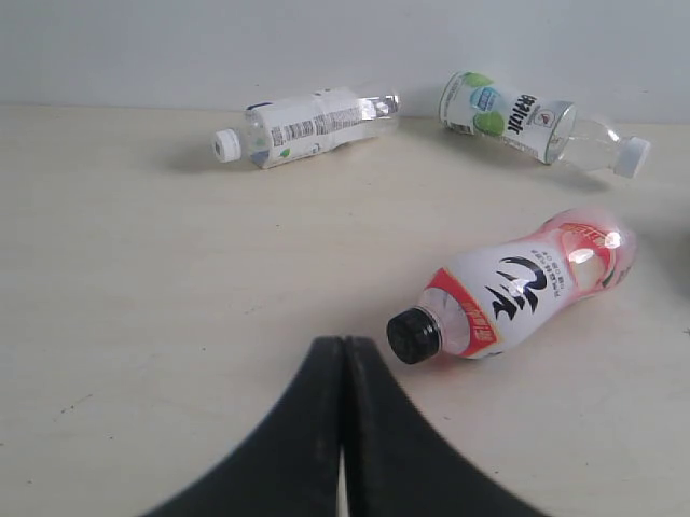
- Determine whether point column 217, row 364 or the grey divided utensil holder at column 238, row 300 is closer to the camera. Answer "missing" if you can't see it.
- missing
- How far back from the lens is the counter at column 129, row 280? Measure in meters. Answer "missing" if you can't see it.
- 0.397 m.
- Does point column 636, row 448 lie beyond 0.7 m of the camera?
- No.
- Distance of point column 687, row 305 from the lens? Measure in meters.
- 0.419 m.
